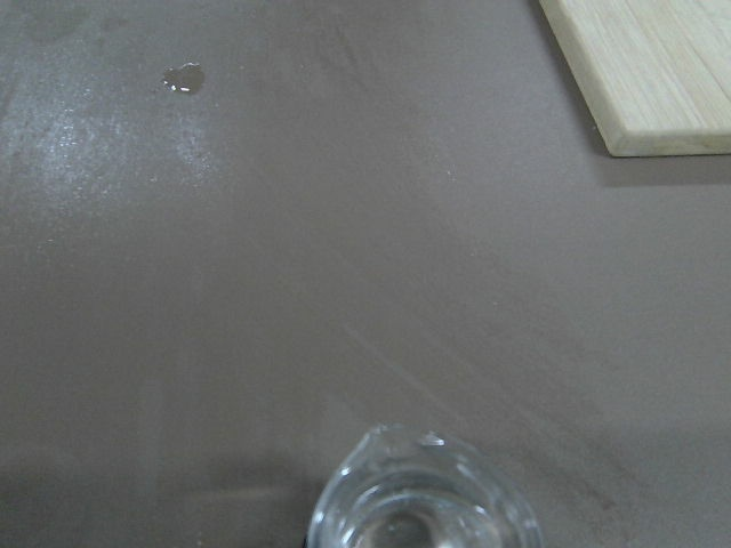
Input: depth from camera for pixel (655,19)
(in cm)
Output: It's about 31.0 cm away.
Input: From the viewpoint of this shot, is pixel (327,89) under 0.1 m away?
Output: no
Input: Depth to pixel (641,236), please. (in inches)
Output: Approximately 9.5 in.
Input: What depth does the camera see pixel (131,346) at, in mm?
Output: Maybe 204 mm.
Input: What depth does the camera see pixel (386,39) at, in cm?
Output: The camera is 32.0 cm from pixel (386,39).
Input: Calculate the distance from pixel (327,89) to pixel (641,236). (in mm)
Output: Close to 178 mm.
